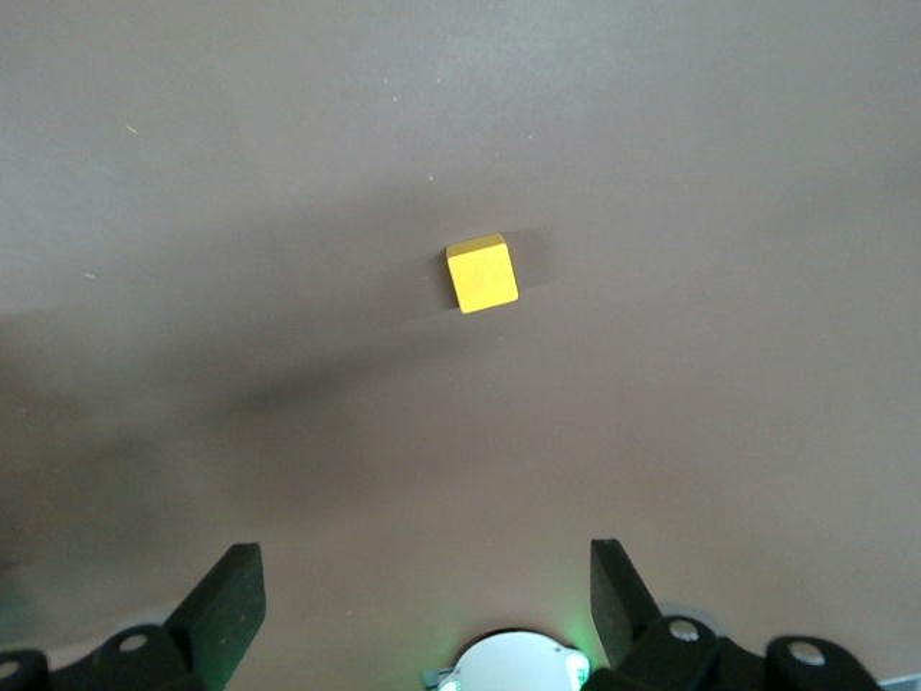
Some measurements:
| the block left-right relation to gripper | right |
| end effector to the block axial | 31.6 cm |
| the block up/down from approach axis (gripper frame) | 8.4 cm up |
